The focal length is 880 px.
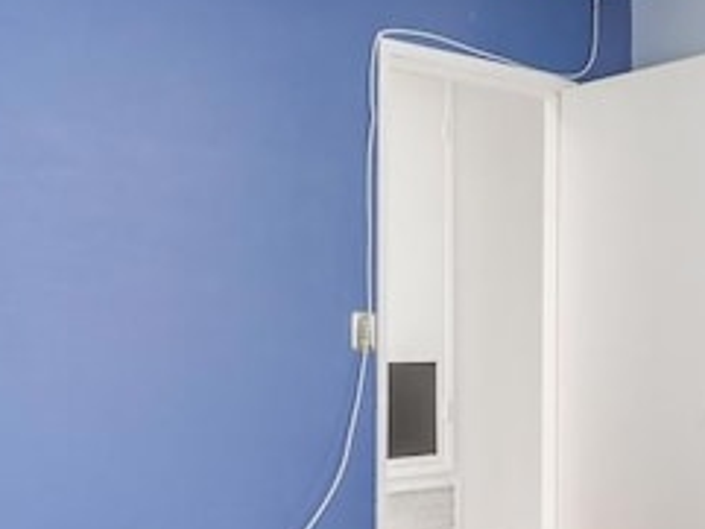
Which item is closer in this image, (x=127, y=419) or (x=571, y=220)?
(x=127, y=419)

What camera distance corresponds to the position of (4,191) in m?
2.37

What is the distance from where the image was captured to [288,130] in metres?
2.82

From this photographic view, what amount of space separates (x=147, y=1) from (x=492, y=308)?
2.68 m

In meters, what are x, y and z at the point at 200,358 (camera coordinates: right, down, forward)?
(-0.44, 0.28, 2.62)

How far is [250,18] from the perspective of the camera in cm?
277

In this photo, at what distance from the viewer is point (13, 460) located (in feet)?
7.65

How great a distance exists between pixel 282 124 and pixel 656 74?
1.38 m

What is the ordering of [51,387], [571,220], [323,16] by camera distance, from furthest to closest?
[571,220] → [323,16] → [51,387]

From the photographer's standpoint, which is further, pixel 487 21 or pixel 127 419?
pixel 487 21

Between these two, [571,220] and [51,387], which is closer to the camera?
[51,387]

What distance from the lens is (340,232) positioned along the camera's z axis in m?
2.89

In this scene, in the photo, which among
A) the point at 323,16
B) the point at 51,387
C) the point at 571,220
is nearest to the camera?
the point at 51,387

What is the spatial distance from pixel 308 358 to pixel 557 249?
1.24 meters

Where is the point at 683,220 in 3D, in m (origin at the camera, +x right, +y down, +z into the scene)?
(1.16, -0.15, 3.04)

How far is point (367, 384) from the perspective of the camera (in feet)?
9.57

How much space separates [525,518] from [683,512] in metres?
1.85

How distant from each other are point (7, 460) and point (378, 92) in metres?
1.63

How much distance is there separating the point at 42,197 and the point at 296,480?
1136 millimetres

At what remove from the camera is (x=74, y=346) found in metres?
2.44

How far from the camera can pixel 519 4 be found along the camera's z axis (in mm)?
3380

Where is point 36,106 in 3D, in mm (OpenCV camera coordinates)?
(-841, -419, 2431)

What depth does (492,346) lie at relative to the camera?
4.69 metres
